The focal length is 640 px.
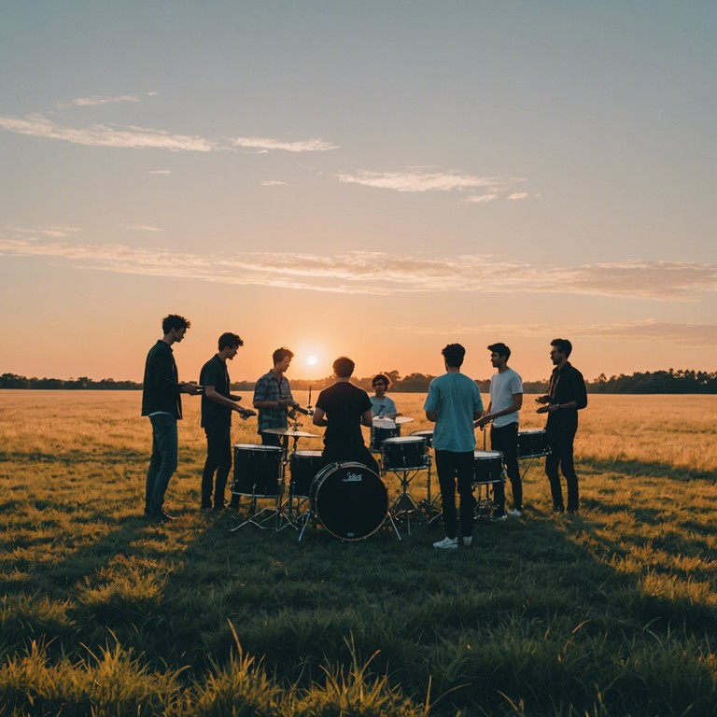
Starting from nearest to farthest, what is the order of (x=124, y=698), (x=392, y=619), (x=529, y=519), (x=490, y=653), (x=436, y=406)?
(x=124, y=698) → (x=490, y=653) → (x=392, y=619) → (x=436, y=406) → (x=529, y=519)

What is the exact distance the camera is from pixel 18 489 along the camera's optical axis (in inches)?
458

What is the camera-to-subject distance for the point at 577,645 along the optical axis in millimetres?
4285

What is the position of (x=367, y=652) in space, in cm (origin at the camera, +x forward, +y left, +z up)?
(427, -6, -197)

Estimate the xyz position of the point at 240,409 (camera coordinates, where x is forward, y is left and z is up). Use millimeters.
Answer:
(9102, 1690, -728)

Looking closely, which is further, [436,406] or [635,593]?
[436,406]

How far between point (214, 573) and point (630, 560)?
4367 mm

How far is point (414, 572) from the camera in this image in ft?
20.9

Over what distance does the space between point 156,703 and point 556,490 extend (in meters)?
7.68

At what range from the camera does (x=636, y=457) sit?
1712cm

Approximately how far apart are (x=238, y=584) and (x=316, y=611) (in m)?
1.04

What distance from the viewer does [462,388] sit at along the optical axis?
761 cm

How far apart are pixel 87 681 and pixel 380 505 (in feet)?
14.6

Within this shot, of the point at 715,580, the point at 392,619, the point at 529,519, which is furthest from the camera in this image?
the point at 529,519

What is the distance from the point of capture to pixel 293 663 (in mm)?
4215

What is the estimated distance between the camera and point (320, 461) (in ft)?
26.2

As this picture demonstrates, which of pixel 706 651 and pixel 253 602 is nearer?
pixel 706 651

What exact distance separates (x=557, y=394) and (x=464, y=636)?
5.88m

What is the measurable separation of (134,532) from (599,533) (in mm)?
5979

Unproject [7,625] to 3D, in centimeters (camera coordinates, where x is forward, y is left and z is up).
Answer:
(459, 253, -193)

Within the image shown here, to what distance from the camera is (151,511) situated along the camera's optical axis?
9109mm

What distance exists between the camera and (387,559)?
707cm

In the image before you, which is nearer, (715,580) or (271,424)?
(715,580)
